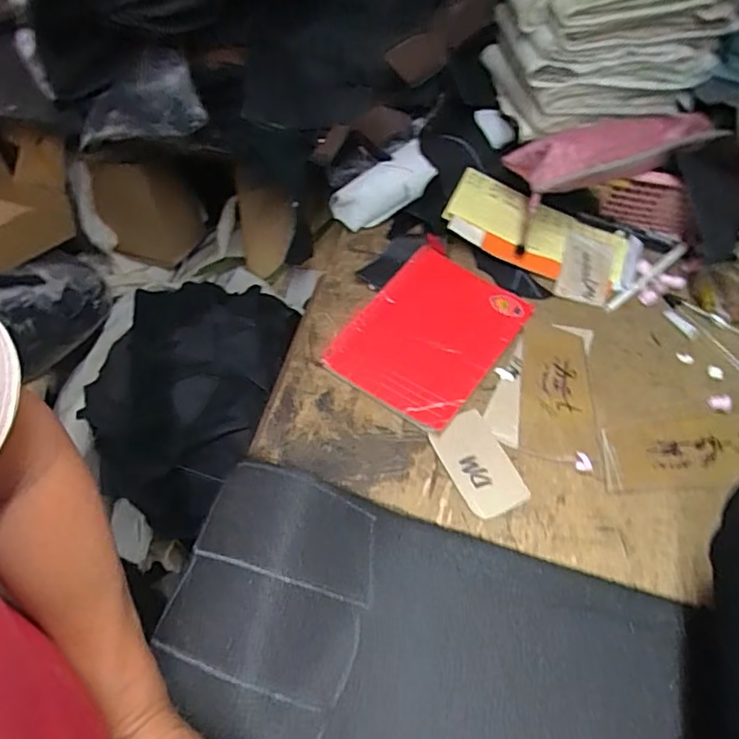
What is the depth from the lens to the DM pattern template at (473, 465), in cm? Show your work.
Edge pixels: (455, 416), (512, 510)
Physical size across the line of sight ~ 9.9 cm
Size in pixels = sqrt((512 - 455)**2 + (510 - 416)**2) = 110 px
Focal length ~ 560 px
Depth = focal length * physical size / size in pixels = 560 * 9.9 / 110 = 50.4 cm
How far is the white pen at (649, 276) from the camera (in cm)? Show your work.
Edge pixels: (607, 311), (686, 244)
Physical size across the line of sight ~ 11.8 cm
Size in pixels = sqrt((686 - 607)**2 + (311 - 244)**2) = 104 px
Depth = focal length * physical size / size in pixels = 560 * 11.8 / 104 = 63.5 cm
